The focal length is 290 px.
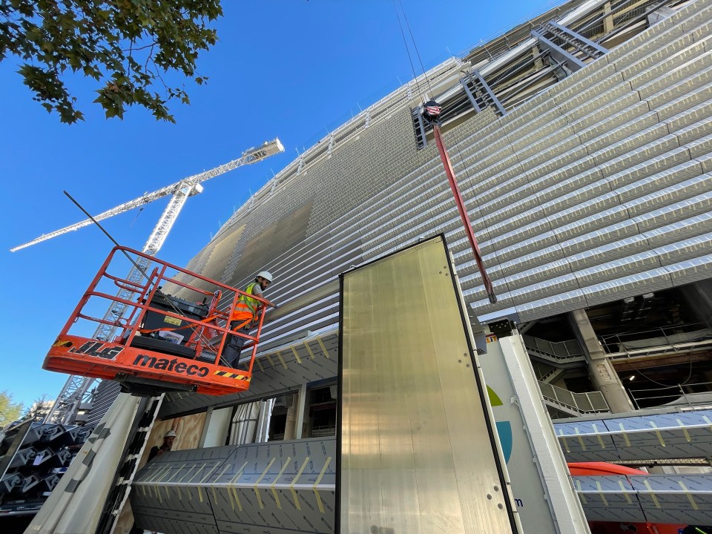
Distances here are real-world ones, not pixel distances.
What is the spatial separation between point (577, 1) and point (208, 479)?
1962 cm

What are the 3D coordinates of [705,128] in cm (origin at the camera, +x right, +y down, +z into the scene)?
(558, -221, 461)

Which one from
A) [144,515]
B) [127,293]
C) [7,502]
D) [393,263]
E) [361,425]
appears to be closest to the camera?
[361,425]

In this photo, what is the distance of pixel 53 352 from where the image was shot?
2.74m

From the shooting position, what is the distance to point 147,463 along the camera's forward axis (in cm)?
535

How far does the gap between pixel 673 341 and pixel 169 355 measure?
38.8ft

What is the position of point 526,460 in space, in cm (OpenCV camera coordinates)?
(128, 145, 216)

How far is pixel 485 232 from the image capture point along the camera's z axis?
5.89 meters

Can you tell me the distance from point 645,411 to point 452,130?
835cm

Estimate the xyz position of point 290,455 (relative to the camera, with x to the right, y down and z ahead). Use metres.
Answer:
(-0.78, 2.23, 3.43)

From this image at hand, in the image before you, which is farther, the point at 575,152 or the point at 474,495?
the point at 575,152

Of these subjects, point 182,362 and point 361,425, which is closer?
point 361,425

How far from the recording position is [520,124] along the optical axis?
7207 mm

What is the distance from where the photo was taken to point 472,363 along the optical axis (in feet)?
6.56

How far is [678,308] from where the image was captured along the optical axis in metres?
8.73

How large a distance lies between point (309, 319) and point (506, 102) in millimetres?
9182

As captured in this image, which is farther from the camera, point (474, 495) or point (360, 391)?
point (360, 391)

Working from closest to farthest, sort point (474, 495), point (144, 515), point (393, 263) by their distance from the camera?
1. point (474, 495)
2. point (393, 263)
3. point (144, 515)

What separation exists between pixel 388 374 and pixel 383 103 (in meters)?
20.7

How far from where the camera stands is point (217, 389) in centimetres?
397

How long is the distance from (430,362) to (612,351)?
11.0m

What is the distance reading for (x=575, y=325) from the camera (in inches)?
355

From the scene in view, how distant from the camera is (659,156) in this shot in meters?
4.81
